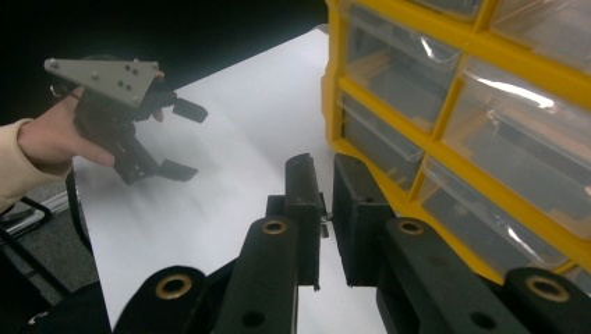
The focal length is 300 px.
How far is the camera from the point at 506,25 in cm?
16.7

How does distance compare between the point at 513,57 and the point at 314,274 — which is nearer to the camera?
the point at 314,274

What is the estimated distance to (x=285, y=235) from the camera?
69mm

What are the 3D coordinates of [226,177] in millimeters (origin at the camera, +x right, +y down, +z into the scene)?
(-91, 15, 403)

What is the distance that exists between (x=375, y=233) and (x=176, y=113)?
361 mm

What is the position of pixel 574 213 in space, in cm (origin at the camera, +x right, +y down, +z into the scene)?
(17.2, 2.9, 18.5)

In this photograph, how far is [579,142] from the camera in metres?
0.164

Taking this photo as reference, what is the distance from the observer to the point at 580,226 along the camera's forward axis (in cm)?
18.6

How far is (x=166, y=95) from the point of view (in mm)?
361

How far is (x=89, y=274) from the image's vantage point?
0.965m

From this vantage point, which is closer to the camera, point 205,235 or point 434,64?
point 434,64

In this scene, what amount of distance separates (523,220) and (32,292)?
673 mm

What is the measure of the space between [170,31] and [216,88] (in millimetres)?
118

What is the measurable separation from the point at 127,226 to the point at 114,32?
0.306 metres

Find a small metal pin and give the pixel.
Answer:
(324, 220)

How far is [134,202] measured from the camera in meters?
0.391

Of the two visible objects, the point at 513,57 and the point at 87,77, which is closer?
the point at 513,57

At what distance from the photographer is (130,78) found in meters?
0.290
